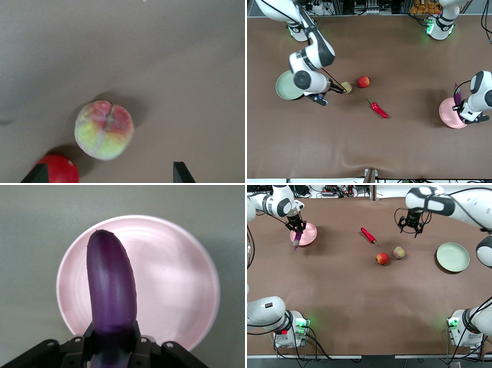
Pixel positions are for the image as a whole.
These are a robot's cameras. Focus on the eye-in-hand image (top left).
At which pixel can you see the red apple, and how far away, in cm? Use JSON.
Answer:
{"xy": [58, 181], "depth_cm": 28.9}

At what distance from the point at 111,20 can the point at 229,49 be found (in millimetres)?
162

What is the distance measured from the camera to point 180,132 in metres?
0.336

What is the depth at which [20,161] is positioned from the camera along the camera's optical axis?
337 millimetres

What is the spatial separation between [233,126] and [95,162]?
0.764 ft

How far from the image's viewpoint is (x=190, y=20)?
263 millimetres

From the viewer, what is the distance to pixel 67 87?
11.49 inches

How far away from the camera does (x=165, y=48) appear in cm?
27.7

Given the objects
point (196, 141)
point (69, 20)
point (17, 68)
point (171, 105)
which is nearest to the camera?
point (69, 20)

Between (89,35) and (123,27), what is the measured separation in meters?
0.043

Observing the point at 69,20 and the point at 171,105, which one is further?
the point at 171,105

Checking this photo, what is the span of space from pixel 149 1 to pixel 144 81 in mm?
104

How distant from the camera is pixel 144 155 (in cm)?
35.1

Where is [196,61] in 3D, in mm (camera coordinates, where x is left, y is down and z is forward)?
(-102, -41, 287)

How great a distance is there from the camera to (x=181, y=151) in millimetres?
353

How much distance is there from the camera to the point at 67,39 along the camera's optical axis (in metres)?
0.265

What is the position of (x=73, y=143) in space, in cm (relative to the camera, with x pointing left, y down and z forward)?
(7.7, 8.0, 32.9)

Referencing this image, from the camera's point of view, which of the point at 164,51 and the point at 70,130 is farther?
the point at 70,130
